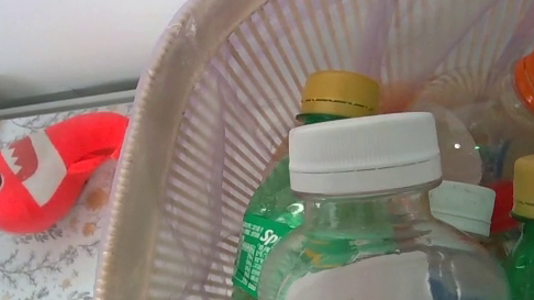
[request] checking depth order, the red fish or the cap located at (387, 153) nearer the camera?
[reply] the cap
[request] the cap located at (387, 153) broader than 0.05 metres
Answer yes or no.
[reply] no
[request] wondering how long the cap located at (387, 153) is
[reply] roughly 0.046 metres
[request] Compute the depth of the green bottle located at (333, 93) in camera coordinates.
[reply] roughly 0.153 metres
